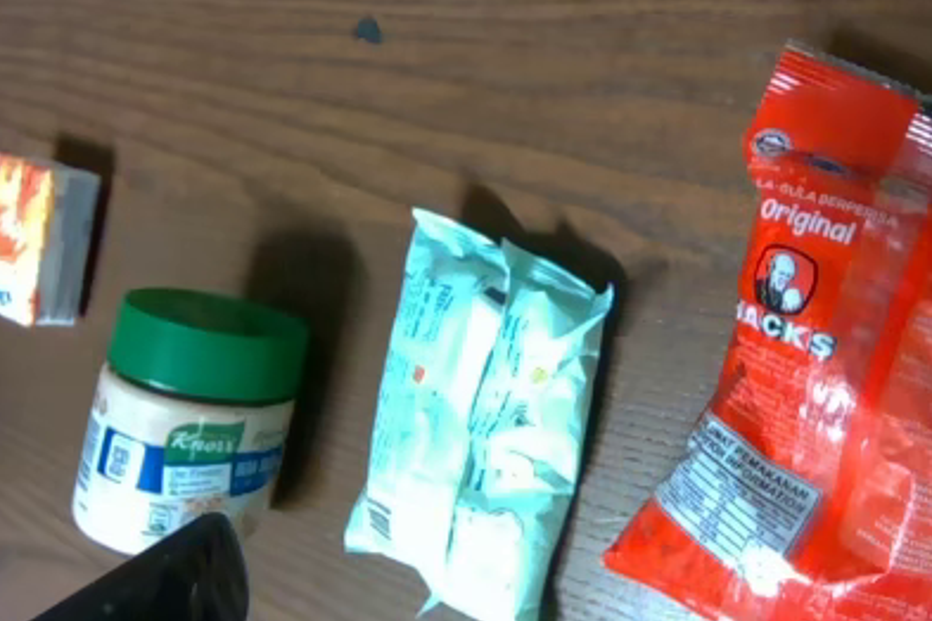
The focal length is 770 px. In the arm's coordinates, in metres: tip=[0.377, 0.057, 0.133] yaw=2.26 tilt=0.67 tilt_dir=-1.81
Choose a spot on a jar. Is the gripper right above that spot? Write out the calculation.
Jar: pixel (198, 385)
Where the gripper would land: (767, 464)
Offset right in the picture ≈ -0.183 m
Offset up in the picture ≈ 0.016 m
Picture right, in the arm's axes = (cos(yaw), sin(yaw)) = (cos(2.26), sin(2.26)) = (-0.636, 0.772)
Picture up, in the arm's axes = (-sin(yaw), cos(yaw)) = (-0.772, -0.636)
Move = offset right · picture right + offset up · picture up = -0.183 · (-0.636, 0.772) + 0.016 · (-0.772, -0.636) = (0.104, -0.151) m
New position = tip + move = (0.377, 0.057) + (0.104, -0.151) = (0.481, -0.094) m
Distance to move = √(0.104² + (-0.151)²) = 0.183 m
Lined up (within 0.02 m)? 0.183 ≥ 0.02, so no
